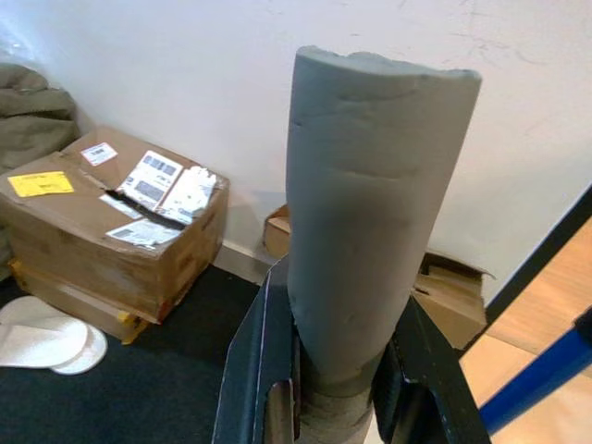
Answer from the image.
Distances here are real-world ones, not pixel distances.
Report the point-to-point distance between point (x=272, y=30) and point (x=531, y=63).

about 16.5 inches

Is it point (x=272, y=30) or point (x=35, y=152) that's closer to the camera?

point (x=272, y=30)

Need the closer of point (x=133, y=258) and point (x=531, y=63) to the camera.

point (x=531, y=63)

Please tell me whether point (x=137, y=351) or point (x=317, y=310) is farther from the camera.

point (x=137, y=351)

Estimate depth: point (x=565, y=238).

about 27.3 inches

